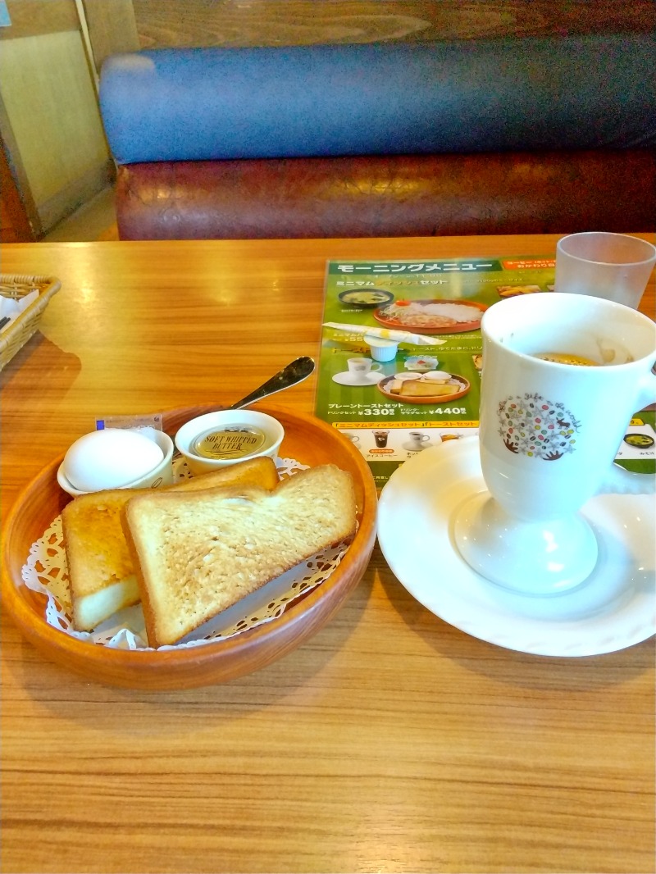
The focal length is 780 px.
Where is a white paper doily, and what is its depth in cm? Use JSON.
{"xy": [130, 618], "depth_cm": 38.5}
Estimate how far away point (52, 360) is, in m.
0.640
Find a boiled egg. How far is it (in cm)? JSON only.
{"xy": [110, 459], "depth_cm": 44.2}
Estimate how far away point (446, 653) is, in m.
0.379
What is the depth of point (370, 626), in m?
0.393
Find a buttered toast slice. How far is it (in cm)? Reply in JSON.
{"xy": [228, 543], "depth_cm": 39.1}
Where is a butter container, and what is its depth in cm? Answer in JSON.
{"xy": [227, 439], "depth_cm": 48.1}
